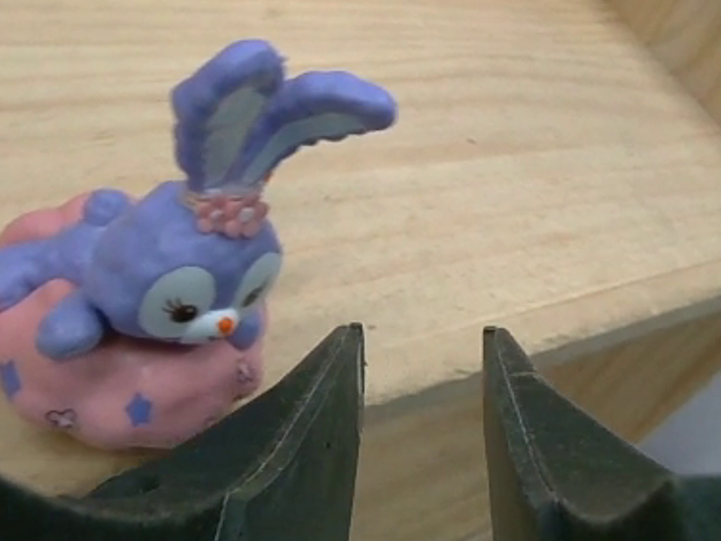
Which is closer to where the photo was taken from, the point at (8, 428) or the point at (16, 20)?
[A] the point at (16, 20)
[B] the point at (8, 428)
Answer: B
farther from camera: the point at (712, 206) or the point at (236, 428)?
[A] the point at (236, 428)
[B] the point at (712, 206)
Answer: B
Would you say the point at (98, 346) sits under 300 mm away from the camera?
[A] No
[B] Yes
Answer: B
In this picture, how far from the camera is the point at (532, 23)?
[A] 339 mm
[B] 712 mm
Answer: A
